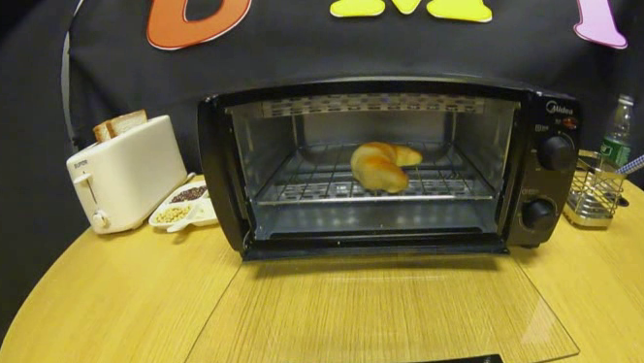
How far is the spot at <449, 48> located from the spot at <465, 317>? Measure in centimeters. 55.9 centimeters
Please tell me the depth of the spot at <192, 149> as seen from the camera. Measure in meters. 0.656 meters
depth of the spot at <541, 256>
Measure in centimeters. 25.5 centimeters
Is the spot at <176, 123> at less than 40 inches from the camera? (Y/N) Y
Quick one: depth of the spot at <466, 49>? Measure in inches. 20.7 inches
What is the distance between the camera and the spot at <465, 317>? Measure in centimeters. 20.4 centimeters
